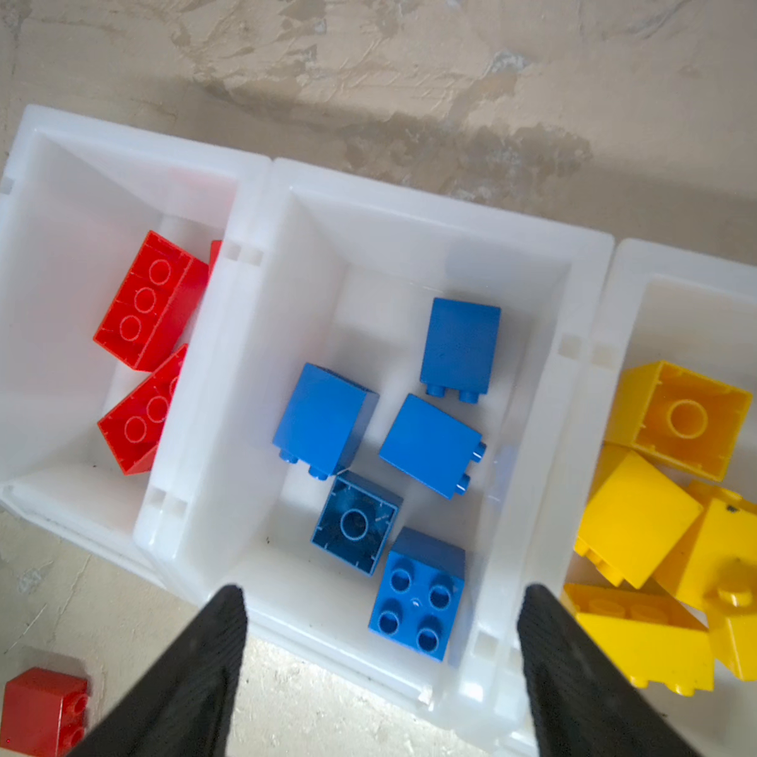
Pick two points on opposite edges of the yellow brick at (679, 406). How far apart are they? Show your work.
Physical size ~ 3.3 cm
Edges: (660, 462), (692, 372)
Apparent size = sqrt((692 - 660)**2 + (462 - 372)**2) = 96 px
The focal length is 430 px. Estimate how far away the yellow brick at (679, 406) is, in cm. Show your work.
Distance = focal length * physical size / apparent size = 430 * 3.3 / 96 = 14.8 cm
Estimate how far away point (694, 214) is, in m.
0.20
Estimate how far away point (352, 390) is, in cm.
19.0
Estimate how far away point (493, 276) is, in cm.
16.9
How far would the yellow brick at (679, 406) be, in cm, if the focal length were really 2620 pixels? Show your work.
Distance = focal length * physical size / apparent size = 2620 * 3.3 / 96 = 90.1 cm
